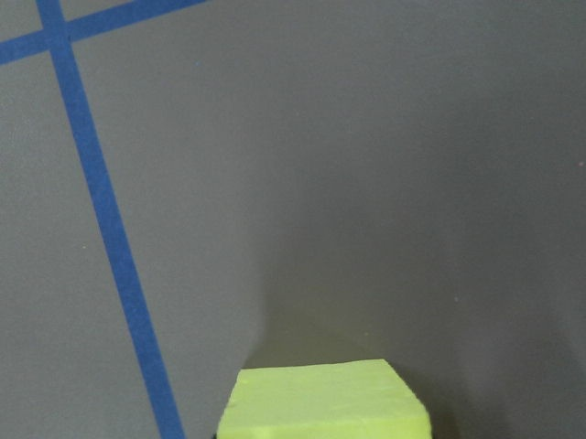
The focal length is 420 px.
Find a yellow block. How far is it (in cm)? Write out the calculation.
Location: (326, 401)
Edge pixels: (229, 399), (418, 399)
Span in pixels = 418 - 229 = 189 px
True span ≈ 6.1 cm
Depth = focal length * true span / span in pixels = 420 * 6.1 / 189 = 13.6 cm
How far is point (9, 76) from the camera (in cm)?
18.8
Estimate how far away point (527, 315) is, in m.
0.183
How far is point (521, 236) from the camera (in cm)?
18.4
